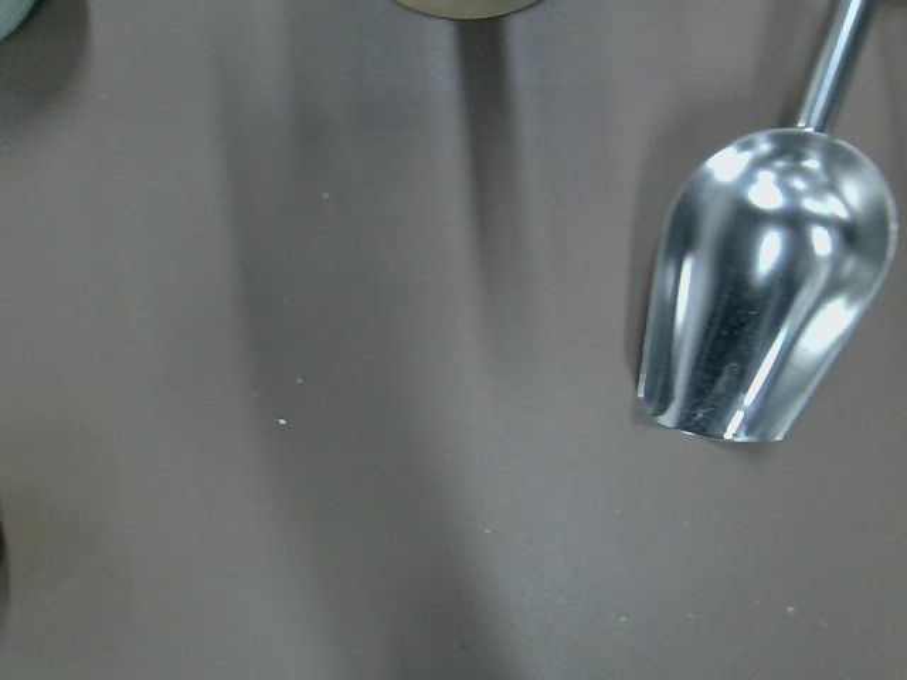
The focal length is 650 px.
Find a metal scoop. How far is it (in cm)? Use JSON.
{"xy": [775, 254], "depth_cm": 29.0}
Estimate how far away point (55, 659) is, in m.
0.352
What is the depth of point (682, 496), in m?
0.331
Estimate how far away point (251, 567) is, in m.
0.344
